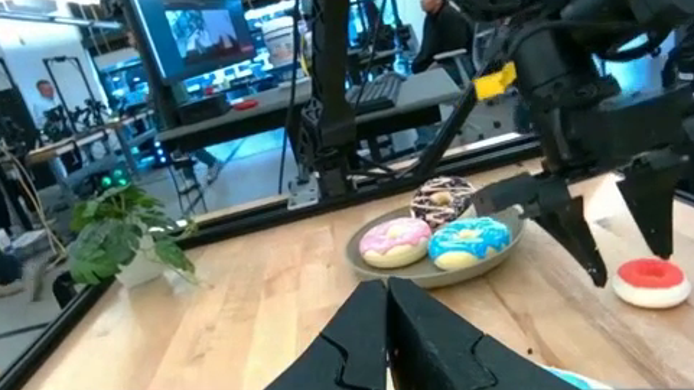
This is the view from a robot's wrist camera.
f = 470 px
<question>Work out how far the pink donut at (394, 241) is from the camera's viewpoint.</question>
<answer>51.3cm.</answer>
<question>does the point at (302, 124) exceed 40cm in distance from the camera
(Y/N)</question>
<answer>Y.</answer>
<question>By what amount is the point at (45, 32) deeper than the blue donut at (466, 241)?</question>
<answer>397.1cm.</answer>
<question>How far do you reckon the point at (644, 100) is from the grey plate at (462, 275)?</question>
<answer>21.3cm.</answer>
